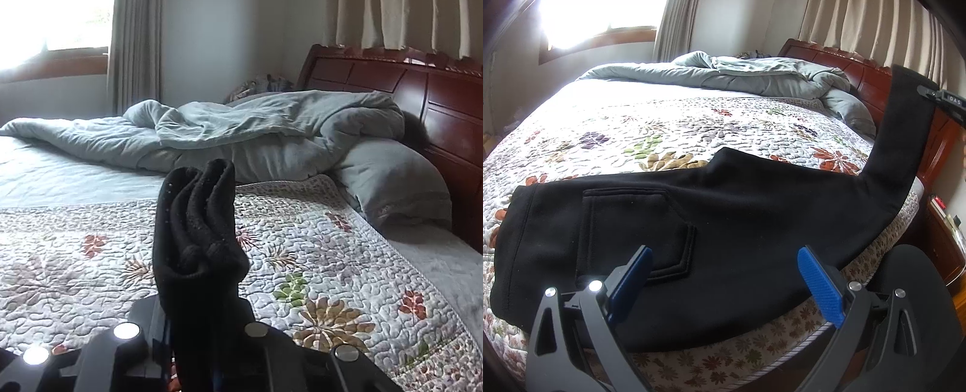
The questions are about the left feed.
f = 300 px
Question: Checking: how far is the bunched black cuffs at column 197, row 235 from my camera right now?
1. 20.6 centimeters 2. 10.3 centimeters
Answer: 2

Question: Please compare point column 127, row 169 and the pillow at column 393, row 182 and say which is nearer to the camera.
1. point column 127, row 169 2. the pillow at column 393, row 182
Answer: 2

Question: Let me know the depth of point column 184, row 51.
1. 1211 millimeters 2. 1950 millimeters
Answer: 2

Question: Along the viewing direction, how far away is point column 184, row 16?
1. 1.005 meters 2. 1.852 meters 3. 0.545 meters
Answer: 2

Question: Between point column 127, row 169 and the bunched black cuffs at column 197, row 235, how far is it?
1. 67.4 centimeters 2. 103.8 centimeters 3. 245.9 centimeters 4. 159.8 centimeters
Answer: 2

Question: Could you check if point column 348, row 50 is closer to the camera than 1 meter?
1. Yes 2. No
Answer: 2

